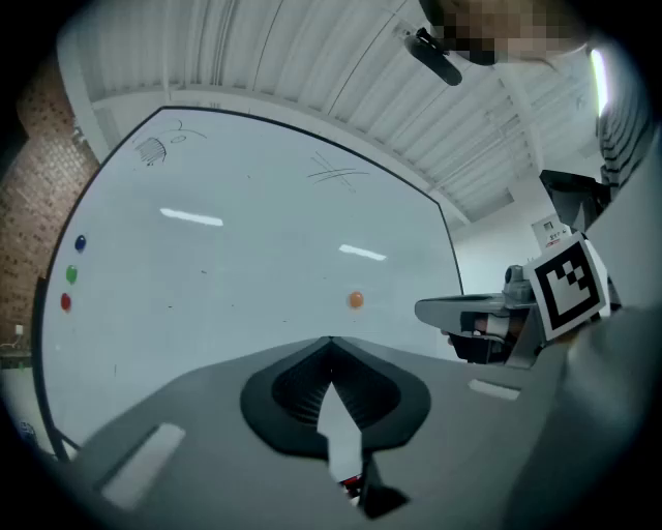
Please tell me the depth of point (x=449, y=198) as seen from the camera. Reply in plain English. The depth of point (x=449, y=198) is 2236 mm.
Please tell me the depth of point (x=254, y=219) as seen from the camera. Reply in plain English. The depth of point (x=254, y=219) is 256 mm.
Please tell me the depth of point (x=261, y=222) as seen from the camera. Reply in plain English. The depth of point (x=261, y=222) is 260 mm.
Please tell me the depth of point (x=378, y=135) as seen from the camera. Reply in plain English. The depth of point (x=378, y=135) is 1473 mm.
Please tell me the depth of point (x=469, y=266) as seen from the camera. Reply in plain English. The depth of point (x=469, y=266) is 2709 mm.
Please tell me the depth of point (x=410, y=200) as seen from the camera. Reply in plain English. The depth of point (x=410, y=200) is 539 mm.
